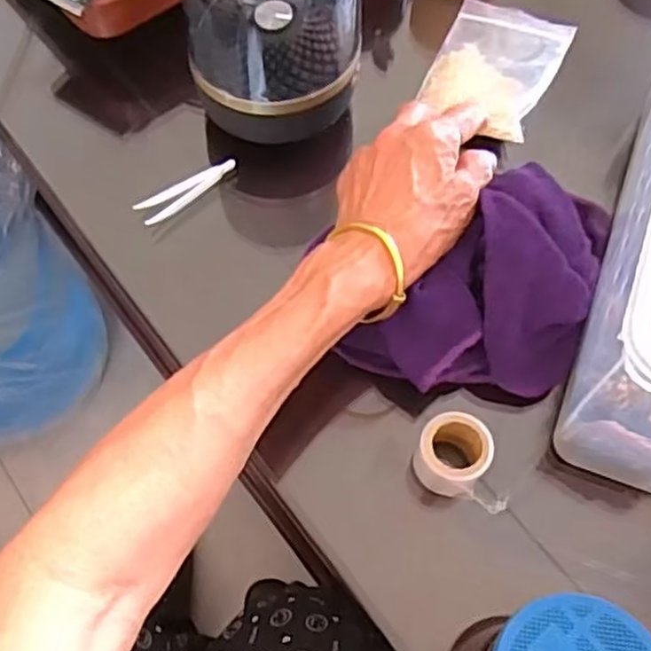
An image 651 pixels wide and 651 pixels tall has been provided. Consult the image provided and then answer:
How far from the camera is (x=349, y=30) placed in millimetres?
440

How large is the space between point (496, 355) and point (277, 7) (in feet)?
0.820

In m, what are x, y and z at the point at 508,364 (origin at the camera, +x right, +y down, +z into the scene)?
(0.099, 0.022, 0.392)

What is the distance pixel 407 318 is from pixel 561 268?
8.0cm

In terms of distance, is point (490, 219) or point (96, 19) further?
point (96, 19)

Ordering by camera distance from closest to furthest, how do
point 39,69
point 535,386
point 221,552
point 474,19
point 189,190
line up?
1. point 535,386
2. point 189,190
3. point 474,19
4. point 39,69
5. point 221,552

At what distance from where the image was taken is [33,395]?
816mm

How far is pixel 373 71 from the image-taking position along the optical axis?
804 millimetres

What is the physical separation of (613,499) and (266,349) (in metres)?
0.222

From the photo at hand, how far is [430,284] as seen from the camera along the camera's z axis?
1.238 ft

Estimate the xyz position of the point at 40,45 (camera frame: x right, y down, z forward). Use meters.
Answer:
(-0.239, -0.234, 0.589)

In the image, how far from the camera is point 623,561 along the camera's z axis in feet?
1.767

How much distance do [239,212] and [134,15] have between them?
0.161 m

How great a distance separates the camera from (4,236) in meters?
0.628

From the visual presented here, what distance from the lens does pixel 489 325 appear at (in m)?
0.381

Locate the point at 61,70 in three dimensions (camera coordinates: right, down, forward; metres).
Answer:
(-0.225, -0.217, 0.599)

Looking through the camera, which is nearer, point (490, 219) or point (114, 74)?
point (490, 219)

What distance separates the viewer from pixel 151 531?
27.4 centimetres

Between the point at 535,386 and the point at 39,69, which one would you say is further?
the point at 39,69

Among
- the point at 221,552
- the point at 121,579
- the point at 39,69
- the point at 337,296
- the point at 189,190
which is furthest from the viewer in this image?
the point at 221,552

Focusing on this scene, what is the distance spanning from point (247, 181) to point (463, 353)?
19.9 cm

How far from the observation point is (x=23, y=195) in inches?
25.51

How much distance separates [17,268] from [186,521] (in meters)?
0.473
